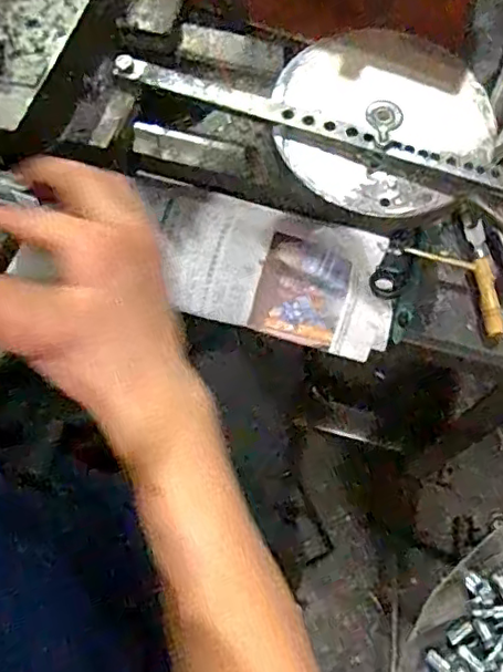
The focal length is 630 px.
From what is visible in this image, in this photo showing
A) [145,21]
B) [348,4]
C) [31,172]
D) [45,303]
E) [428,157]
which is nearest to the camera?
[45,303]

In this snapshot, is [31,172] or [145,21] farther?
[145,21]

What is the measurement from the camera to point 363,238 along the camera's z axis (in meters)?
0.594

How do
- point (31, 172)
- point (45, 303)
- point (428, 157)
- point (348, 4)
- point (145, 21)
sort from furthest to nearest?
1. point (348, 4)
2. point (145, 21)
3. point (428, 157)
4. point (31, 172)
5. point (45, 303)

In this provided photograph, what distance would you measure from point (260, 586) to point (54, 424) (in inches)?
5.18

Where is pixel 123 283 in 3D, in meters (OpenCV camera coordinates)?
(-0.056, -0.025, 0.288)

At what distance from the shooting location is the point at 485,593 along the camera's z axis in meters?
0.555

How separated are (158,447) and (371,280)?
0.358m

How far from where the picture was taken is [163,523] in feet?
0.997

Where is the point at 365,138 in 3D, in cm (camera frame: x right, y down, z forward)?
(9.2, -16.0, 48.8)

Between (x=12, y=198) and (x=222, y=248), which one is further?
(x=222, y=248)

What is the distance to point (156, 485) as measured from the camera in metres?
0.302

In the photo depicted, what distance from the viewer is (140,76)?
0.517 metres

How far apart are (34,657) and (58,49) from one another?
399 millimetres

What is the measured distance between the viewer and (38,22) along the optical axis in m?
0.479

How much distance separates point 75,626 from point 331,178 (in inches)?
13.20

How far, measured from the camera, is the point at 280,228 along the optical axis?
0.597 m

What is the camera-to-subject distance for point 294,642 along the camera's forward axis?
0.317 m

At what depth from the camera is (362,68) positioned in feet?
1.717

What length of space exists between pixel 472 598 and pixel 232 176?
1.360 ft

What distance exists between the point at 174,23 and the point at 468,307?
392 millimetres

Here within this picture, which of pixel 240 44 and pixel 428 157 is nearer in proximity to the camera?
pixel 428 157

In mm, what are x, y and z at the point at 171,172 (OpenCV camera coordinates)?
(-69, -145, 548)
